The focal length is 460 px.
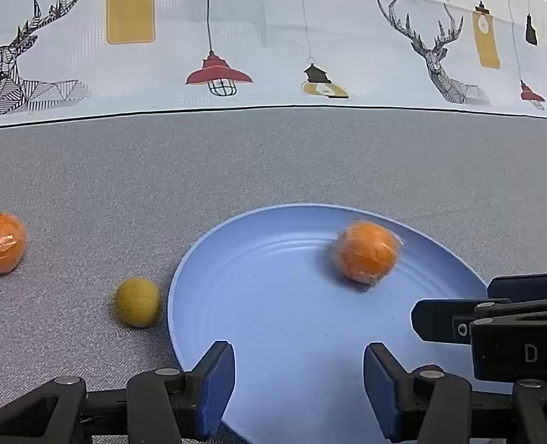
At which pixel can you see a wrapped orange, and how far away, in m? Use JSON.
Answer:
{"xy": [366, 251], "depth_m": 0.281}

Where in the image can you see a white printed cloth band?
(217, 13)

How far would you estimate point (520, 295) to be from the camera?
216mm

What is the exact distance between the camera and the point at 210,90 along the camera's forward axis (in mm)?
507

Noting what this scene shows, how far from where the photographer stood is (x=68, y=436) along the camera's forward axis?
68mm

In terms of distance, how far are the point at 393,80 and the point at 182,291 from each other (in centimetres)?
51.9

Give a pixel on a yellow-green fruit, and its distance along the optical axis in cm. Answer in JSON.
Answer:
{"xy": [136, 302], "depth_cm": 23.6}

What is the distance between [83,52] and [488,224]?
473 millimetres

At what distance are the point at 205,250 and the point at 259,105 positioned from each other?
0.935 feet

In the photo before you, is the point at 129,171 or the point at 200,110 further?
the point at 200,110

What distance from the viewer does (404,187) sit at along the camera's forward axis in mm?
421

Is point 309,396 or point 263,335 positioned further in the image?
point 263,335

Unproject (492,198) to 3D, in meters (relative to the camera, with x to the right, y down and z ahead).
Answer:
(0.225, -0.026, 0.436)

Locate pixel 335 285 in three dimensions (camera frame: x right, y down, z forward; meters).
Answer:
(0.039, 0.040, 0.291)

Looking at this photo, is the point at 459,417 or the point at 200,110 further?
the point at 200,110

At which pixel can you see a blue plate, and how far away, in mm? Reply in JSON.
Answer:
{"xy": [253, 272], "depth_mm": 285}

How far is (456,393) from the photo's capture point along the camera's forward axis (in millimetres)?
89

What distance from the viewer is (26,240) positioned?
281 mm

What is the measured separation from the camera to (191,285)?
0.823 ft

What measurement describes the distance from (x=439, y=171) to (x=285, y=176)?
0.18 metres

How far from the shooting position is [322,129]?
1.587 feet
